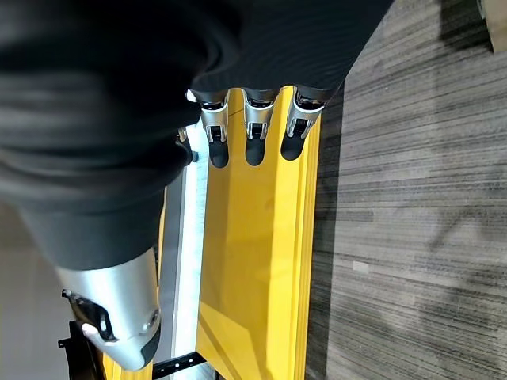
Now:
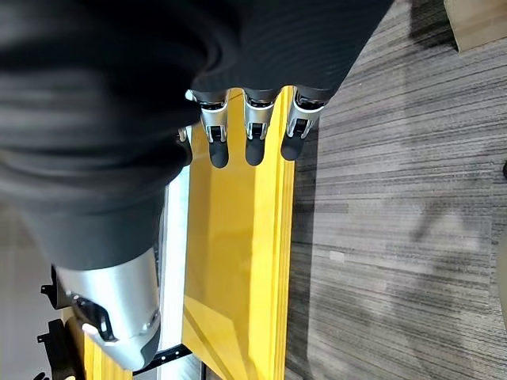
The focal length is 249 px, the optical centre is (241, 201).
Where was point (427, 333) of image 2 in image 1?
[459, 352]
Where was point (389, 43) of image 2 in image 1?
[417, 45]
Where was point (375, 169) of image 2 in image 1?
[403, 176]
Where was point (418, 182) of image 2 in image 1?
[451, 190]
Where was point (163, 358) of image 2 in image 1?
[177, 365]
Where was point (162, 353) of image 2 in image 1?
[176, 360]
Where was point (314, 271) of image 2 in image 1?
[335, 281]
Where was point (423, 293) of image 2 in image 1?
[456, 308]
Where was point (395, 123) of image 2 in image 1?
[425, 128]
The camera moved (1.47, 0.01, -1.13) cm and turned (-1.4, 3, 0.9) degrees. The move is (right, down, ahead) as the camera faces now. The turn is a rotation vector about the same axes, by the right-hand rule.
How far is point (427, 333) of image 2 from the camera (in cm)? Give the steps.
Match in image 1: (459, 352)
Lens distortion: small
With the camera's turn undone = (459, 352) rotated by (1.4, -3, -0.9) degrees = (436, 335)
Parallax in x = 436 - 427 = 9 px, too small to triangulate
Depth by eye ≈ 49.2 cm
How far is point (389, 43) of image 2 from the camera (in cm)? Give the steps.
Match in image 1: (417, 45)
Lens distortion: small
With the camera's turn undone = (417, 45) rotated by (1.4, -3, -0.9) degrees = (398, 39)
Parallax in x = 398 - 389 = 9 px, too small to triangulate
Depth by eye ≈ 54.0 cm
